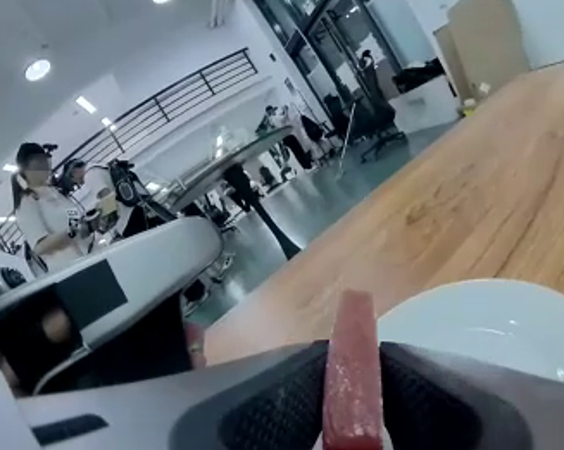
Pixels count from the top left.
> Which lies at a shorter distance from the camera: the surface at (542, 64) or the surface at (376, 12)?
The surface at (542, 64)
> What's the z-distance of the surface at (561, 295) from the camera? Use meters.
About 0.08 metres
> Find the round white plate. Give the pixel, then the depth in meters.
(523, 325), 0.09 metres
